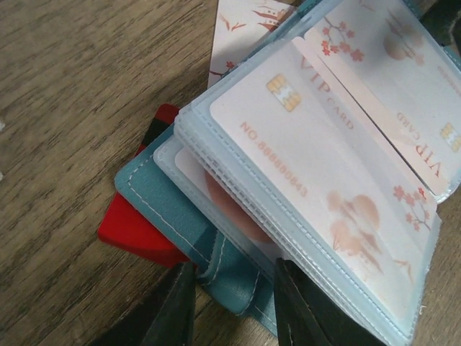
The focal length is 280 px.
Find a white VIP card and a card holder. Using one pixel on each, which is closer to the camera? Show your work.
White VIP card: at (372, 42), depth ≈ 11.7 cm
Card holder: at (229, 277), depth ≈ 9.3 cm
Compare the depths: 9.3 < 11.7
Closer to the camera: card holder
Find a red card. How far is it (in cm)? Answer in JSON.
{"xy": [125, 230], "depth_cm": 9.4}
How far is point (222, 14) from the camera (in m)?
0.115
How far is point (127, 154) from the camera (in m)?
0.100
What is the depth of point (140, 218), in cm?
9.5
